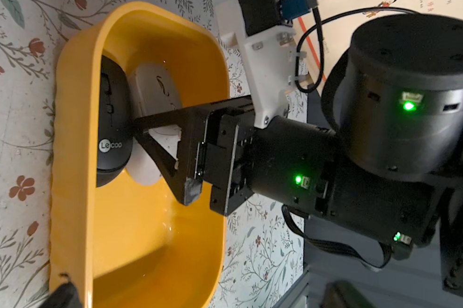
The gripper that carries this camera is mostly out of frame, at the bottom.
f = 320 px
To be in line with the black mouse, the fingertips should slide 6.3cm to the left.
For the fingertips to be even with the black mouse, the arm must advance 15.2cm.
